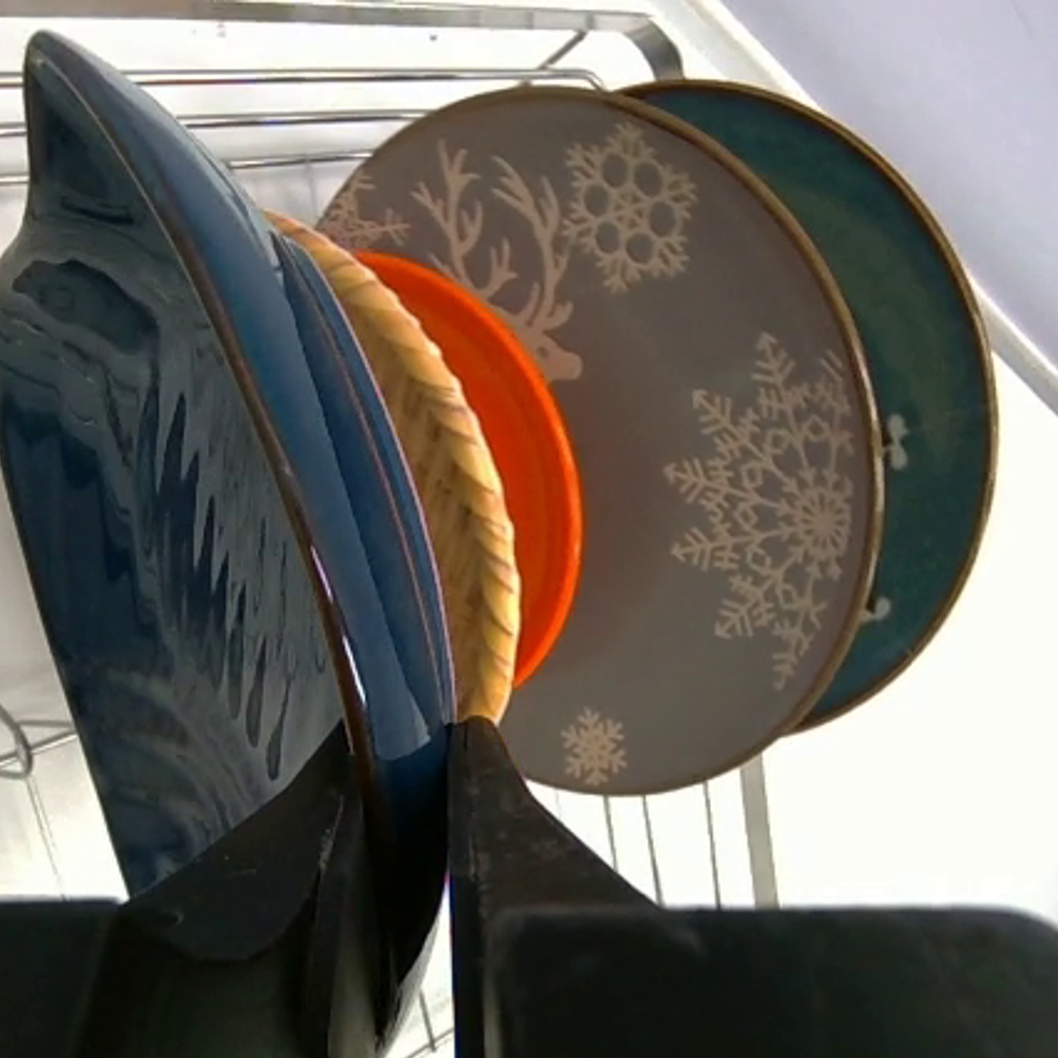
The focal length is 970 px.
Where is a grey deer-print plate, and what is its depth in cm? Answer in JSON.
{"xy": [684, 321], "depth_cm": 25.7}
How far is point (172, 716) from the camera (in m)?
0.20
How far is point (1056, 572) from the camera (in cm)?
76.8
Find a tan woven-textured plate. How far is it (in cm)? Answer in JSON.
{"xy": [440, 433], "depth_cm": 21.8}
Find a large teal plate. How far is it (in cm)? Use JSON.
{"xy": [865, 222], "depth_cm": 25.1}
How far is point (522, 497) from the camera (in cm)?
27.7
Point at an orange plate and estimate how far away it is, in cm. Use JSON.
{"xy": [507, 391], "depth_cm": 26.7}
